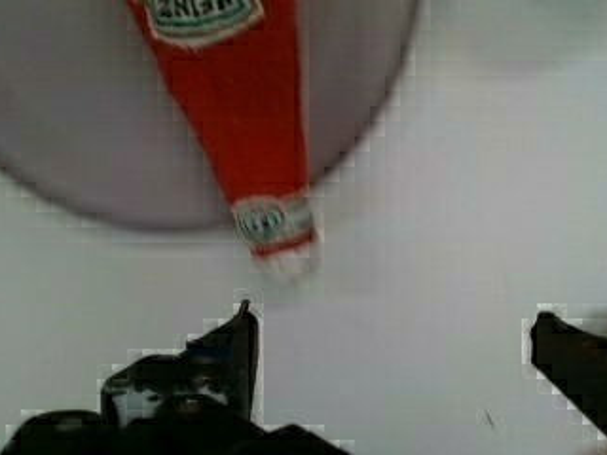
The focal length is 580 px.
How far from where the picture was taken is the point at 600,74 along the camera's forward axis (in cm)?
32.3

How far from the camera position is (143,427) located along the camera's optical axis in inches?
4.00

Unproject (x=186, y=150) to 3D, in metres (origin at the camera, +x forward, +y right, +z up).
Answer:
(0.288, -0.058, 0.038)

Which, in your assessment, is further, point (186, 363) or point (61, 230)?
point (61, 230)

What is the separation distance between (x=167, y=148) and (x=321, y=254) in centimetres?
9.4

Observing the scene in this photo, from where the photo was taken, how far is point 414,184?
310 mm

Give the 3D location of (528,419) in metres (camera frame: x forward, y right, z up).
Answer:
(0.292, 0.109, -0.094)

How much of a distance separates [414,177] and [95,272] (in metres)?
0.17

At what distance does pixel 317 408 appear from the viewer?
289 mm

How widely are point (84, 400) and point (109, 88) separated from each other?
0.15 meters

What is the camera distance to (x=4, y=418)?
0.28 m

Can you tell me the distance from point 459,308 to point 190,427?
0.748ft

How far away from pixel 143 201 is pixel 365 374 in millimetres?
139

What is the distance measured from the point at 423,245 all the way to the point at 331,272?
5.0 centimetres

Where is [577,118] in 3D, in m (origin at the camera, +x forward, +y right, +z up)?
(0.319, 0.146, 0.058)

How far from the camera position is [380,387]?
29.2cm

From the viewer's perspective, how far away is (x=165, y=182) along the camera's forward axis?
28.7 cm

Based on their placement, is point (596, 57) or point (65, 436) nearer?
point (65, 436)

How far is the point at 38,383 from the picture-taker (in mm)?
285

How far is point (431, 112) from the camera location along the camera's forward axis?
316mm
